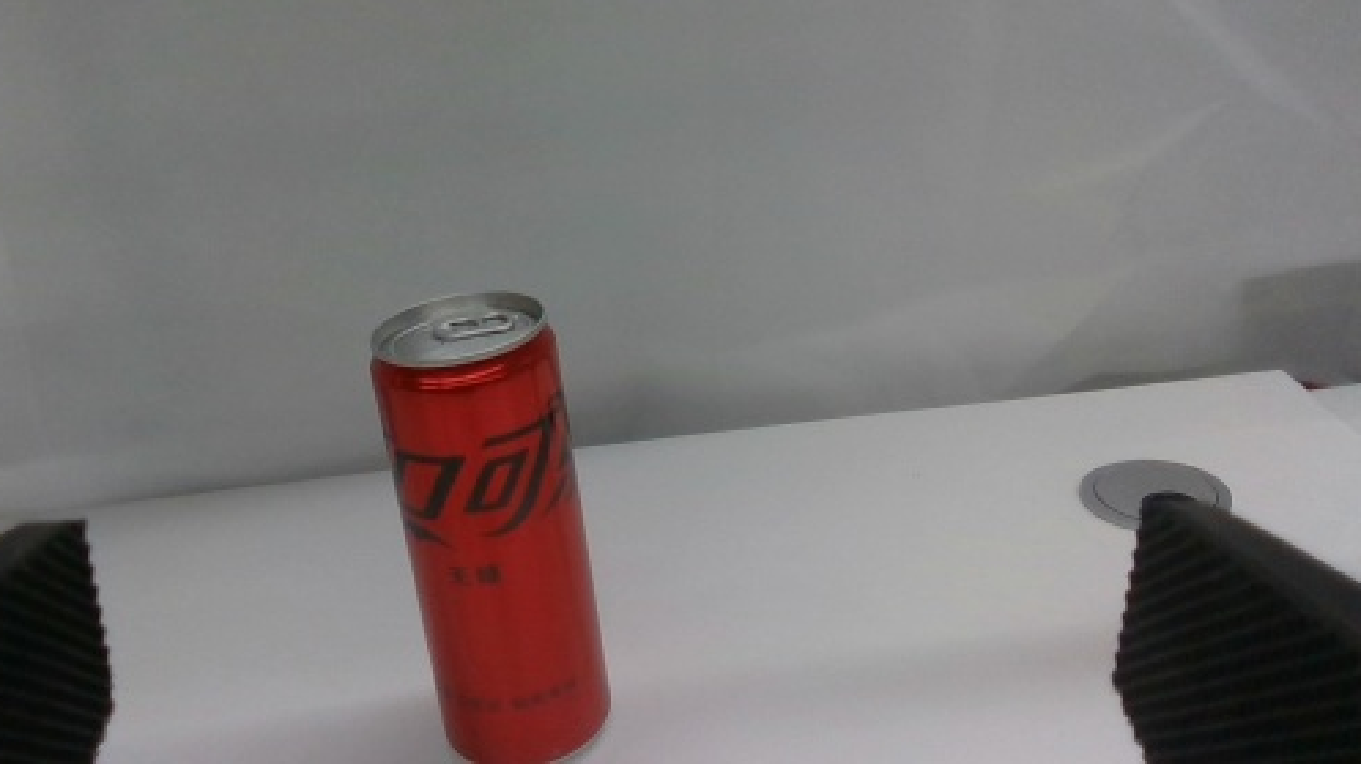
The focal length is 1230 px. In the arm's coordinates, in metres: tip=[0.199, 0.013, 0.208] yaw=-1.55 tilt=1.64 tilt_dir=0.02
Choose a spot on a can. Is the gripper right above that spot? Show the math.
Can: pixel (494, 524)
Going straight down, the gripper lands: below the picture
Gap right in the picture ≈ -0.041 m
Gap up in the picture ≈ 0.219 m
Picture right, in the arm's axes = (cos(yaw), sin(yaw)) = (cos(-1.55), sin(-1.55)) = (0.021, -1.000)
Picture up, in the arm's axes = (-sin(yaw), cos(yaw)) = (1.000, 0.021)
Move = gap right × picture right + gap up × picture up = -0.041 × (0.021, -1.000) + 0.219 × (1.000, 0.021) = (0.218, 0.046) m
Goal = tip + move = (0.199, 0.013) + (0.218, 0.046) = (0.417, 0.059) m
Length of the move = √(0.218² + 0.046²) = 0.223 m
Lined up (within 0.02 m)? 0.223 ≥ 0.02, so no
